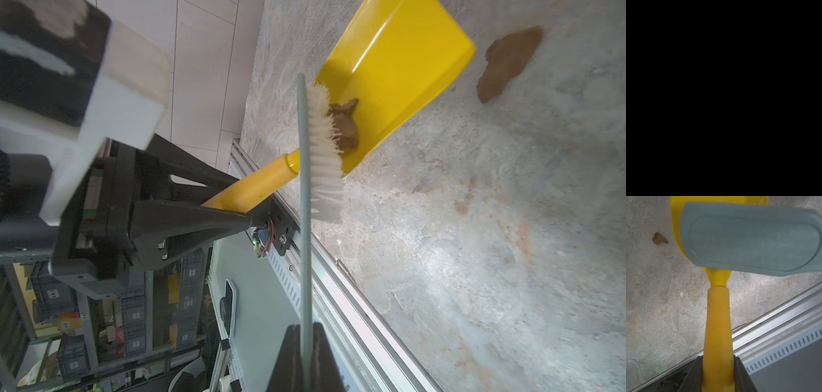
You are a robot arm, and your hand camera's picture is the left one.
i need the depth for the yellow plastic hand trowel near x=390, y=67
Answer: Approx. 12 centimetres.
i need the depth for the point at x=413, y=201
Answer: Approx. 22 centimetres.
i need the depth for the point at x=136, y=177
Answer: Approx. 15 centimetres.
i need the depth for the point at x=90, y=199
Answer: Approx. 13 centimetres.
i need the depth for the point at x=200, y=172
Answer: Approx. 19 centimetres.
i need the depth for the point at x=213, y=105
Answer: Approx. 60 centimetres.
